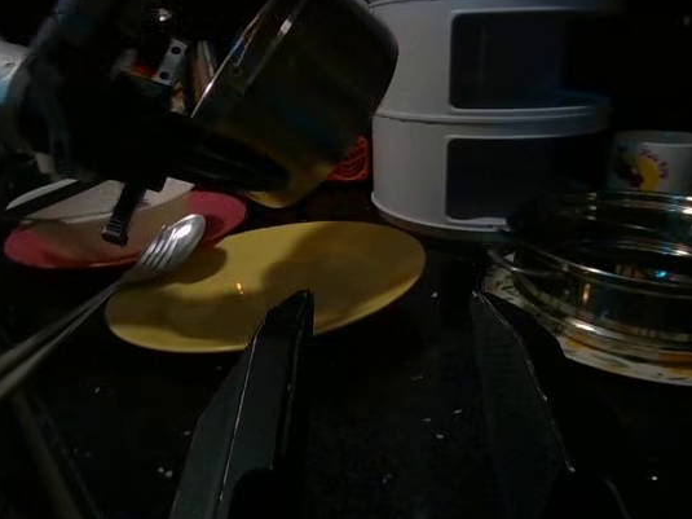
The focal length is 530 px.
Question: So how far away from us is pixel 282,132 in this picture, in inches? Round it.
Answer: Looks like 10 inches.

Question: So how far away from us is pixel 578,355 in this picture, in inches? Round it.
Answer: Looks like 11 inches.

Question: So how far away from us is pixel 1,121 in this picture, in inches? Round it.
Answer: Looks like 10 inches.

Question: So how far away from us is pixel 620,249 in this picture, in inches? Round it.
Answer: Looks like 14 inches.

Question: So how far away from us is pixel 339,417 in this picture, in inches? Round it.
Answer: Looks like 10 inches.

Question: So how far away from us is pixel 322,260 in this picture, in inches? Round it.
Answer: Looks like 16 inches.

